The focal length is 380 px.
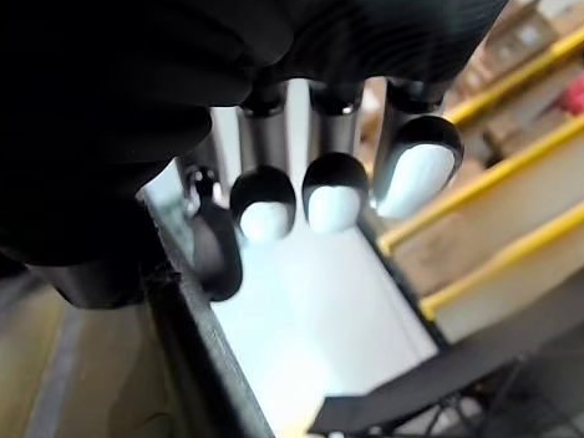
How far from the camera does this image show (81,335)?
0.117 metres

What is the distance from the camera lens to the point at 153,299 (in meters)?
0.082

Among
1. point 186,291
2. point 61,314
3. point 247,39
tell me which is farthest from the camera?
point 61,314

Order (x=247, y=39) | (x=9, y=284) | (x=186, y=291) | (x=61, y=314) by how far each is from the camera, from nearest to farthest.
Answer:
1. (x=247, y=39)
2. (x=186, y=291)
3. (x=61, y=314)
4. (x=9, y=284)

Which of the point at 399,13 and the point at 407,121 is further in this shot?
the point at 407,121

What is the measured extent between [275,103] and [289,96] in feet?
0.050

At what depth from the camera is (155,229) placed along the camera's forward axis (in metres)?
0.091

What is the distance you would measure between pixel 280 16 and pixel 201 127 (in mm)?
24

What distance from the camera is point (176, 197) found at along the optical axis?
4.87 inches

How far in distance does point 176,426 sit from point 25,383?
0.095 meters

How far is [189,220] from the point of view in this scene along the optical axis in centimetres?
12.2

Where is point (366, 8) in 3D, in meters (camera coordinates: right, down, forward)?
(0.013, -0.037, 0.068)

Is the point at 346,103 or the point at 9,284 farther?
the point at 9,284

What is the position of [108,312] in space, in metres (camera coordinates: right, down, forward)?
(-0.055, 0.029, 0.111)

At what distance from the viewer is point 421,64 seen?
3.43 inches

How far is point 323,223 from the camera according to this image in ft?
0.415

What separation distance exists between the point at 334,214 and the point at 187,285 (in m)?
0.056

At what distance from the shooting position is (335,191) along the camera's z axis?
116 mm

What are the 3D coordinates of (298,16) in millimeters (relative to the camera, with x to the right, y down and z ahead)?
(1, -33, 63)

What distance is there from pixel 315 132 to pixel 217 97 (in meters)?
0.058

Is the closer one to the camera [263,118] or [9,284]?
[263,118]

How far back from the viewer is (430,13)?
72 millimetres
